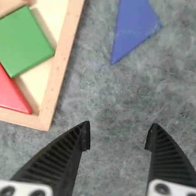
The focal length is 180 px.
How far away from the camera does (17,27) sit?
0.421 feet

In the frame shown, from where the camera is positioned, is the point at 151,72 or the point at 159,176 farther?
the point at 151,72

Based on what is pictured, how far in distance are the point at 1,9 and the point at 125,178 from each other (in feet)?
0.534

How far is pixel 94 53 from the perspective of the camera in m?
0.148

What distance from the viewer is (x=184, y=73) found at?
0.517ft

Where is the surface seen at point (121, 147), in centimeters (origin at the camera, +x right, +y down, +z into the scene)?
(2.0, 4.3, 16.0)

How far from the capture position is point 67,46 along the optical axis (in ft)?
0.444

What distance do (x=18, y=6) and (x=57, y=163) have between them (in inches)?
4.23

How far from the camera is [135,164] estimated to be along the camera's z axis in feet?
0.536

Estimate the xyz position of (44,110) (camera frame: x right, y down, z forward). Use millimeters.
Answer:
(-40, 10, 140)

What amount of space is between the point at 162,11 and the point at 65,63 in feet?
0.292

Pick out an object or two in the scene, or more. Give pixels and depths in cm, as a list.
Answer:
- dark blue triangle [134, 24]: 14.1 cm
- green square [17, 40]: 12.9 cm

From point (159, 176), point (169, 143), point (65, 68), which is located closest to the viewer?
point (159, 176)

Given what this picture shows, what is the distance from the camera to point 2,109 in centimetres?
13.5

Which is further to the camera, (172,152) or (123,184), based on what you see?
(123,184)

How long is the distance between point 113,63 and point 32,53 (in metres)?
0.061

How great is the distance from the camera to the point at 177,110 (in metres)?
0.162

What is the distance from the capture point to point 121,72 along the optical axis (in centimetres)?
15.2
